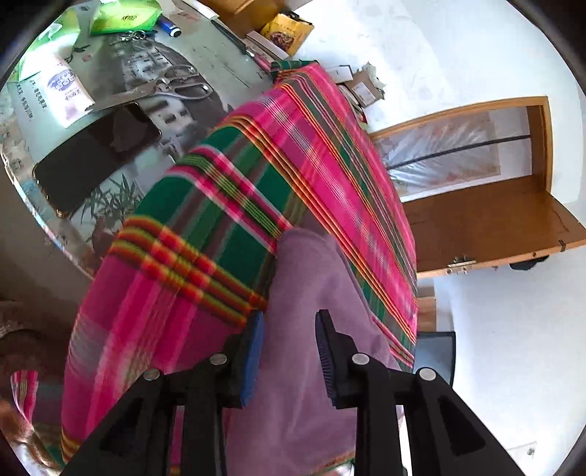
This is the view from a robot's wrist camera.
Question: How do point (x=114, y=373) and point (x=258, y=244) compare, which is closer to the camera? Return JSON.
Answer: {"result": "point (x=114, y=373)"}

Question: How do point (x=130, y=366) and point (x=156, y=235) compare, which is closer to the camera? Return JSON.
Answer: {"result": "point (x=130, y=366)"}

Question: How do point (x=445, y=224) and point (x=251, y=141) compare, which is closer to the camera? Return JSON.
Answer: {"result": "point (x=251, y=141)"}

Question: Distance of point (x=445, y=224) relative to point (x=333, y=121), in metres? Return JSON.
Answer: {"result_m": 1.432}

Question: If I'm looking through this camera, how far away is point (x=333, y=121), in metres? Return JSON.
Answer: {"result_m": 0.352}

Question: What's the spatial distance between point (x=258, y=244) and point (x=114, y=373), in metres? Return JSON.
Answer: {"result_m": 0.138}

